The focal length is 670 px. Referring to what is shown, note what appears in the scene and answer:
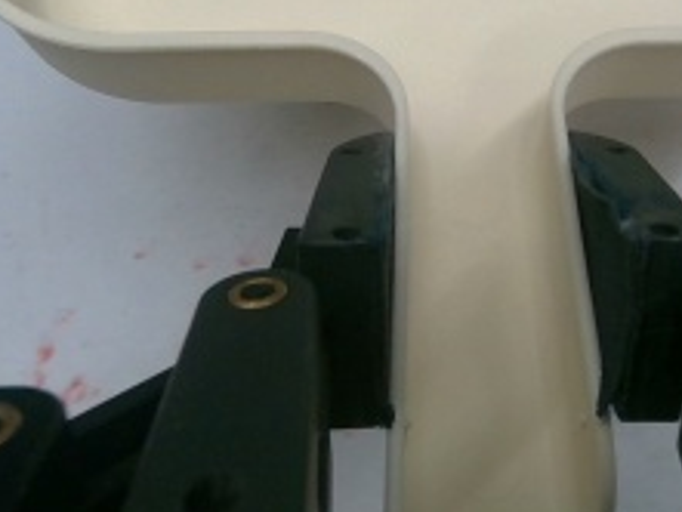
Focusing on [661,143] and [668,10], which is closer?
[668,10]

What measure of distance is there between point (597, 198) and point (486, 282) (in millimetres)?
24

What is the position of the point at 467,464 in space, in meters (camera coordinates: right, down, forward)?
(0.018, 0.029, 0.092)

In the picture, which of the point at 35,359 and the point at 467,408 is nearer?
the point at 467,408

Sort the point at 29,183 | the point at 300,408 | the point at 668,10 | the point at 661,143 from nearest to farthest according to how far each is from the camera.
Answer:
1. the point at 300,408
2. the point at 668,10
3. the point at 661,143
4. the point at 29,183

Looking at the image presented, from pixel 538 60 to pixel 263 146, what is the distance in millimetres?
96

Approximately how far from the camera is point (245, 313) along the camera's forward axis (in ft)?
0.242

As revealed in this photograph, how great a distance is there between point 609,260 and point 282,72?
5.7cm

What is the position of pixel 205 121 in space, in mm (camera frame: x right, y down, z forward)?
(-38, -39, 199)

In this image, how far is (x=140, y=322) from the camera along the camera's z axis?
0.181m

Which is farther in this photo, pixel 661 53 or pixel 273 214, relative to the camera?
pixel 273 214

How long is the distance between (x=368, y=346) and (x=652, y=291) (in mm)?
33

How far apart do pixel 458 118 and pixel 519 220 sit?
2.1cm

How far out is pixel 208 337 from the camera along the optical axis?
0.233 ft

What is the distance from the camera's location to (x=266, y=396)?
0.062 m

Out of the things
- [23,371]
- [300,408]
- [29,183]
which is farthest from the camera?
[29,183]

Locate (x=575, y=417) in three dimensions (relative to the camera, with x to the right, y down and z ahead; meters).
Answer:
(0.033, 0.023, 0.090)

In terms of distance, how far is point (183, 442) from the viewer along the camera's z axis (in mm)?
58

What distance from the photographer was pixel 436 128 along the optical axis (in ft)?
0.363

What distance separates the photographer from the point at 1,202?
0.676ft

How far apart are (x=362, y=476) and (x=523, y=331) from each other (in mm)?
71

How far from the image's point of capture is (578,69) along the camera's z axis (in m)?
0.094

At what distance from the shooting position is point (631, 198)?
0.079m
